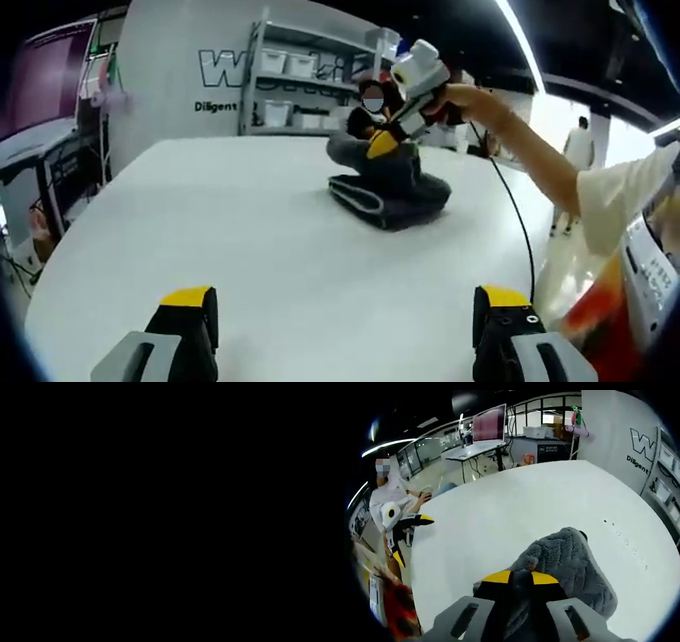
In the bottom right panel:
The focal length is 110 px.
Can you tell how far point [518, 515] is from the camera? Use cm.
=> 30.0 cm
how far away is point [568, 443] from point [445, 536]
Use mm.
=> 2590 mm
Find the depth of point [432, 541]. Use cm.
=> 24.5 cm
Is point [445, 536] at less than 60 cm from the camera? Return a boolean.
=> true
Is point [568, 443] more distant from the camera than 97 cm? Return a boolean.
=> true
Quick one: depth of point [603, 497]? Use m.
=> 0.353 m
